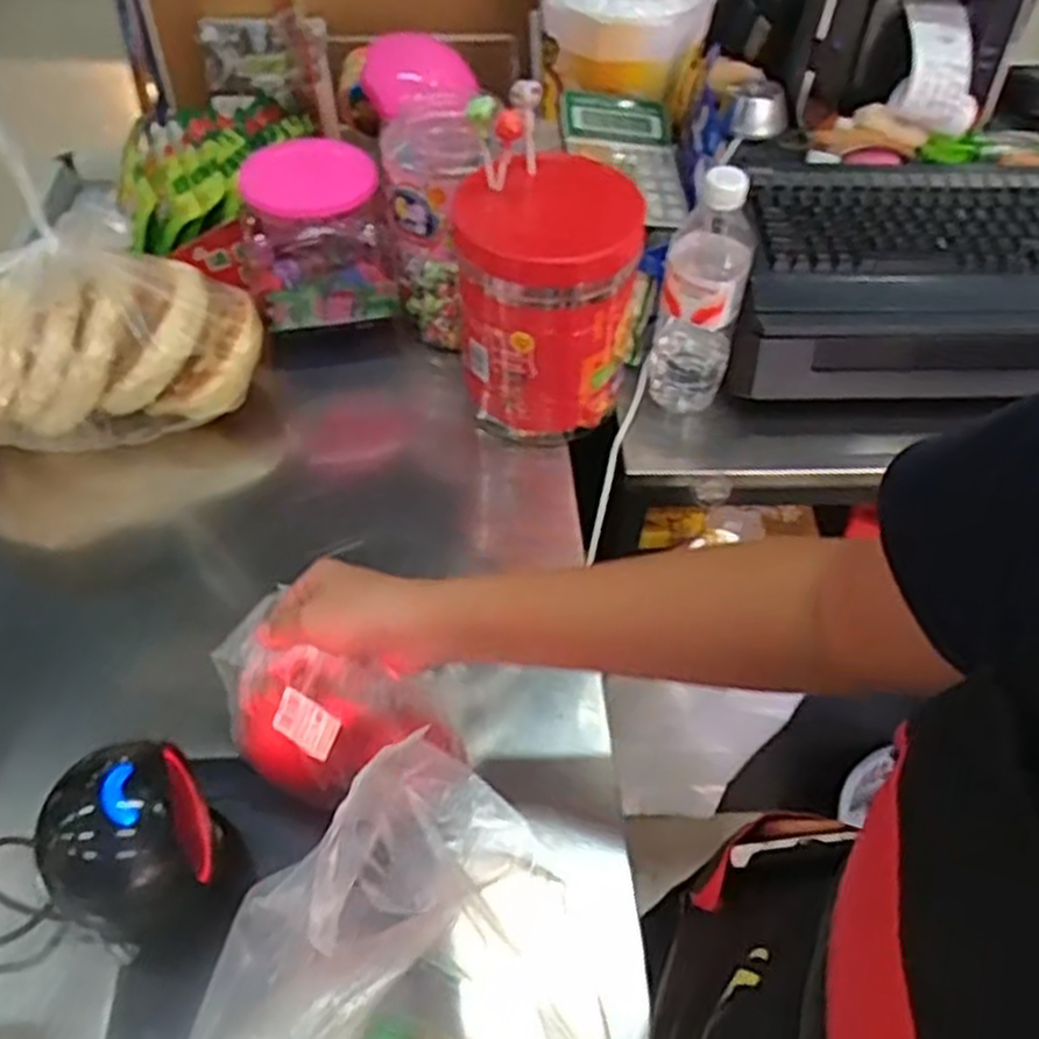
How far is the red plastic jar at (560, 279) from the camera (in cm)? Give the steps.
Opposite edges: (548, 153), (548, 439)
Real size ≈ 24.6 cm
Apparent size = 439 - 153 = 286 px
Focal length ≈ 900 px
Distance = focal length * real size / apparent size = 900 * 24.6 / 286 = 77.4 cm
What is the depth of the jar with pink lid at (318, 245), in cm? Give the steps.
Opposite edges: (318, 136), (318, 328)
Real size ≈ 17.5 cm
Apparent size = 328 - 136 = 192 px
Distance = focal length * real size / apparent size = 900 * 17.5 / 192 = 82.0 cm
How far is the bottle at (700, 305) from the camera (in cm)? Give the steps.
Opposite edges: (731, 165), (672, 412)
Real size ≈ 21.9 cm
Apparent size = sqrt((731 - 672)^2 + (412 - 165)^2) = 254 px
Distance = focal length * real size / apparent size = 900 * 21.9 / 254 = 77.6 cm
